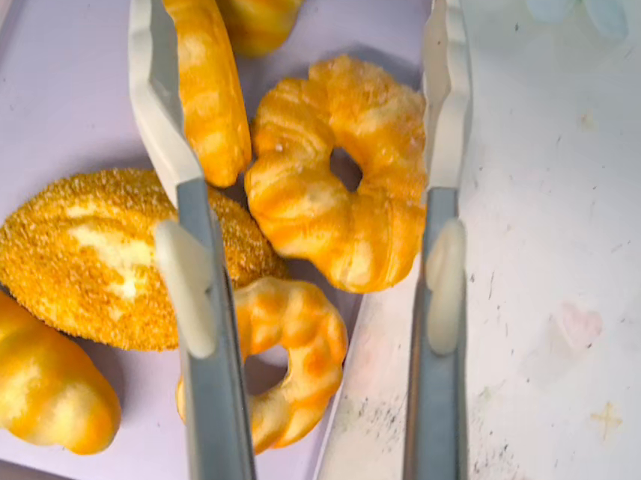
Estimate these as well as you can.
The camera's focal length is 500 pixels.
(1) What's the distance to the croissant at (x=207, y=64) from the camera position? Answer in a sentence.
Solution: That's 28.5 cm.
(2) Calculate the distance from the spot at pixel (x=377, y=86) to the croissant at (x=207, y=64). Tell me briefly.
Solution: 10.5 cm or so.
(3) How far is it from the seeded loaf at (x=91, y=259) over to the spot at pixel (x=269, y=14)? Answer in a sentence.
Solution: The distance is about 18.0 cm.
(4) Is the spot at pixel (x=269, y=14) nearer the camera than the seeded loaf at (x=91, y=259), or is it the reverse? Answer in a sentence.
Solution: The nearer one is the seeded loaf at (x=91, y=259).
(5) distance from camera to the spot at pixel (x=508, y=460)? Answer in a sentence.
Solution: The spot at pixel (x=508, y=460) sits about 35.3 cm away.
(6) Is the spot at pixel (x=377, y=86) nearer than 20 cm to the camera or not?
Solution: no
